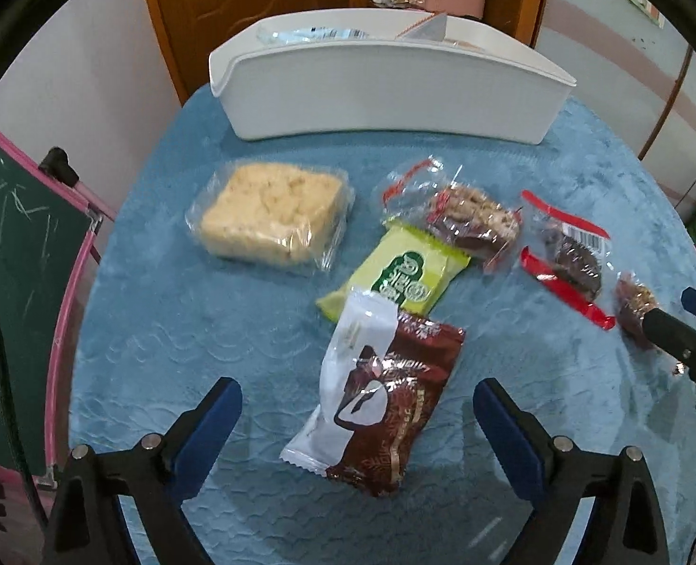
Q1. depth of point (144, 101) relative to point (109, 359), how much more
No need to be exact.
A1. roughly 26 in

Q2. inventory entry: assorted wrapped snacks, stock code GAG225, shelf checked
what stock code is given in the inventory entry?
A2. it's GAG225

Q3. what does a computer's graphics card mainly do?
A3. it does the calculations needed to draw images and video on the screen.

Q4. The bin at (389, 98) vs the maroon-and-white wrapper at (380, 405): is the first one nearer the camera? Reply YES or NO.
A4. NO

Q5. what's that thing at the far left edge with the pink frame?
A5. it looks like a small chalkboard with a dark green surface and some chalk marks on it.

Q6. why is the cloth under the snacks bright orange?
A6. the cloth under the snacks is actually blue, not orange.

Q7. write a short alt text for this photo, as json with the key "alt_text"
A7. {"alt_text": "wrapped snacks spread on a covered table, with gripper fingers reaching in and a plastic bin behind"}

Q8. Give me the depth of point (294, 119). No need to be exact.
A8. roughly 8 in

